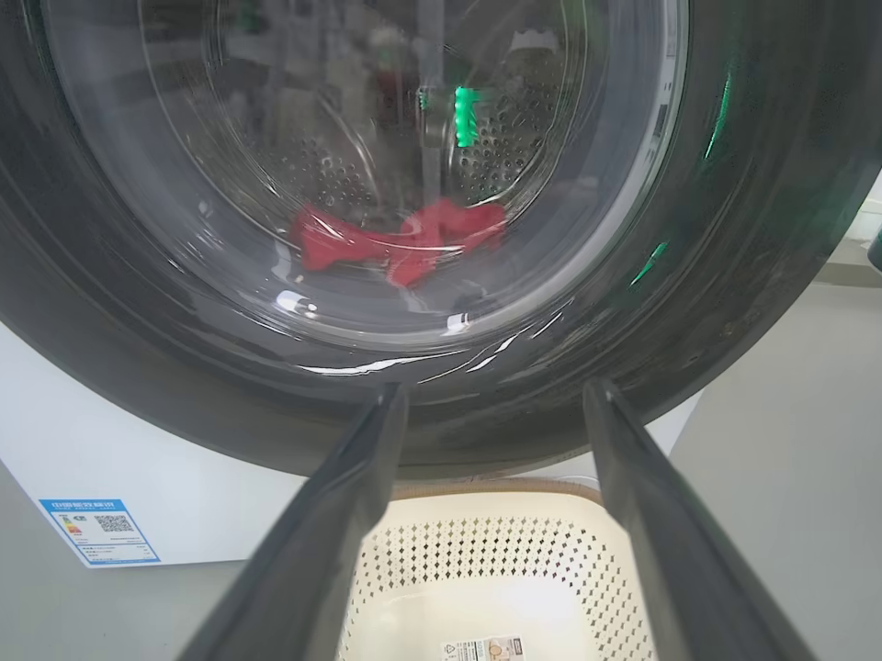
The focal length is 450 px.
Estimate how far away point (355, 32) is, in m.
0.274
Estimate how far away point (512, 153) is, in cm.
32.2
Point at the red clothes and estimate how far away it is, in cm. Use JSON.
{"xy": [401, 239], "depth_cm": 35.0}
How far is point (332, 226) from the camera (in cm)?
34.0
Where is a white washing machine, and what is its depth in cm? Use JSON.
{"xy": [43, 431], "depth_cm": 31.2}
